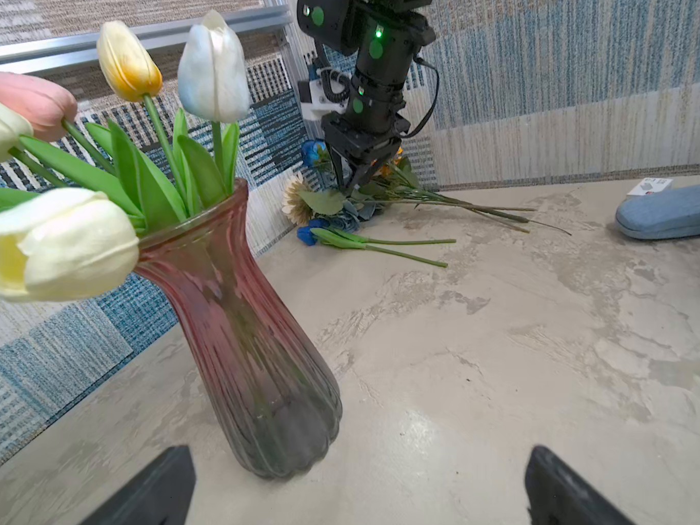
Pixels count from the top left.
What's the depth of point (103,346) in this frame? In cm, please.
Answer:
It's roughly 53.9 cm from the lens.
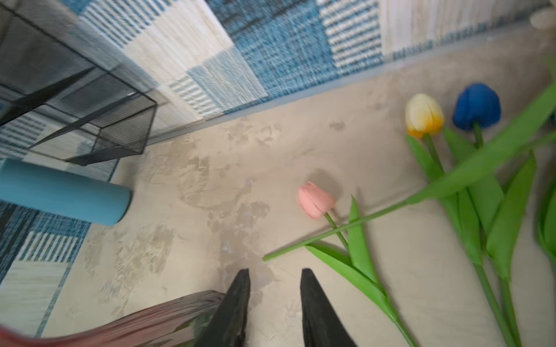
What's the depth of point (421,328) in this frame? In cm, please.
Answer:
It's roughly 16.8 cm from the lens.
